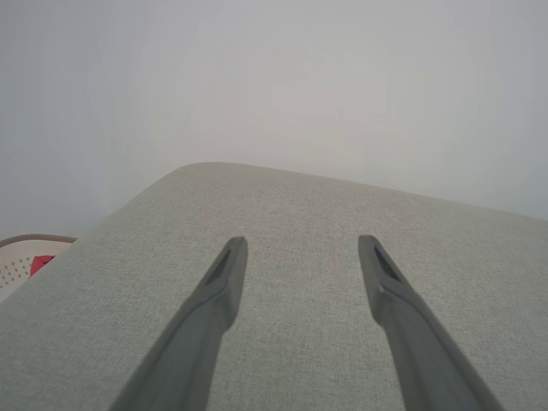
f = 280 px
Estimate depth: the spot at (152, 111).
69 centimetres

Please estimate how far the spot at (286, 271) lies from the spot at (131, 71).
61 centimetres

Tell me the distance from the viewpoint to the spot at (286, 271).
28 centimetres

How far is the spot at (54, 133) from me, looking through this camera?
70 centimetres

